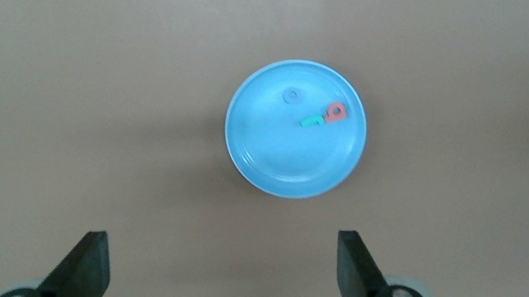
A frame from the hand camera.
> how far ahead along the gripper direction is the blue plate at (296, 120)
39.6 centimetres.
> Left or right: which way must the jaws travel to line up with the blue plate?
Right.
